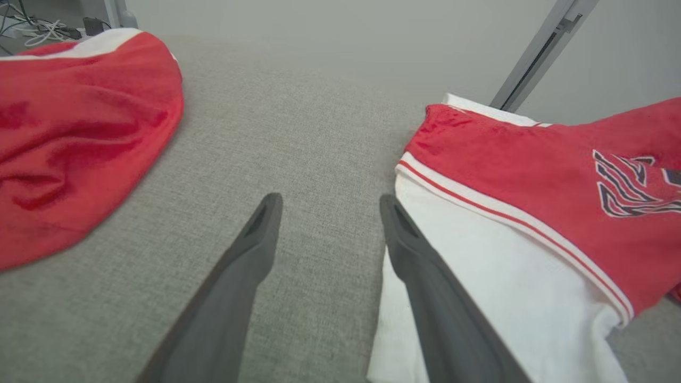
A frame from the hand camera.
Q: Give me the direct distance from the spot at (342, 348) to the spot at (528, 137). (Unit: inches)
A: about 8.1 in
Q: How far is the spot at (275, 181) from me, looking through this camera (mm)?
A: about 172 mm
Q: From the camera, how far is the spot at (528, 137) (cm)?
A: about 20.3 cm
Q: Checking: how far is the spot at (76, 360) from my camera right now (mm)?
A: about 94 mm
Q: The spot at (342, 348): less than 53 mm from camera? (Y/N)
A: N
